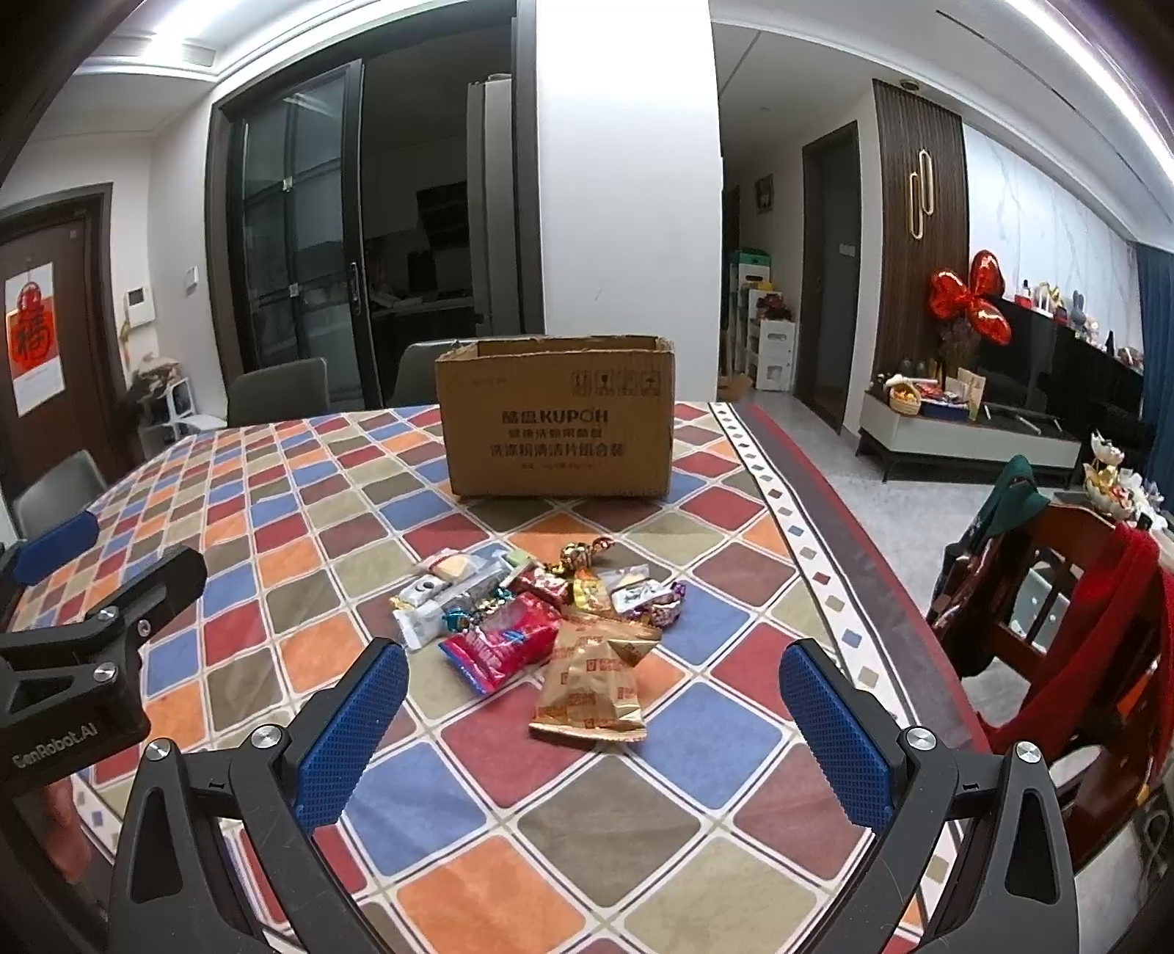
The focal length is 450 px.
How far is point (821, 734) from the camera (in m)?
0.082
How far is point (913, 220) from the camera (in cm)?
158.6
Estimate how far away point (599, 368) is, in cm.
39.7
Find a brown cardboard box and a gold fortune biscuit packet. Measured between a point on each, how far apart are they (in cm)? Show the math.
Brown cardboard box: pixel (540, 415), depth ≈ 42.2 cm
Gold fortune biscuit packet: pixel (588, 690), depth ≈ 23.2 cm
Offset in the image plane ≈ 19.2 cm
Depth offset = 42.2 − 23.2 = 19.0 cm
Total distance = √(offset in the image plane² + depth offset²) = √(19.2² + 19.0²) = 27.0 cm
